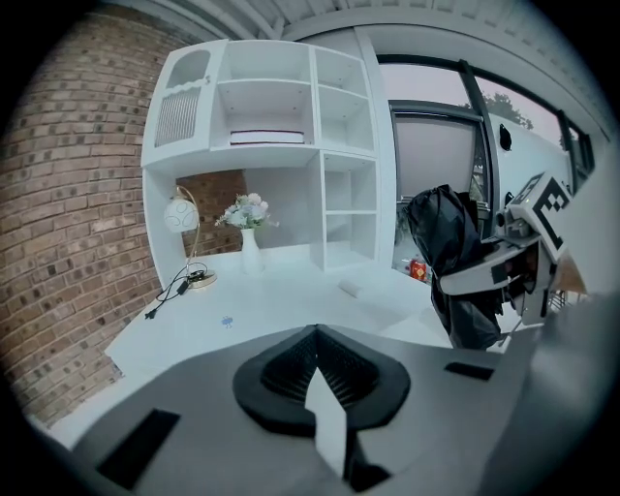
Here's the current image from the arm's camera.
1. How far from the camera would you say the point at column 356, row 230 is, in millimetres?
That's 809 mm.
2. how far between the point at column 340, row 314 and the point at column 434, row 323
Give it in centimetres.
My estimate is 27.2 cm.
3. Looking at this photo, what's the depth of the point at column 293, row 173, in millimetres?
Approximately 1005 mm.
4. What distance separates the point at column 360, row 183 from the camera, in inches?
Close to 27.4 in.
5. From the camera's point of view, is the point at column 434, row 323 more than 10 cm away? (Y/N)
Y
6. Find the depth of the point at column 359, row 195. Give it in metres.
The point at column 359, row 195 sits about 0.726 m away.
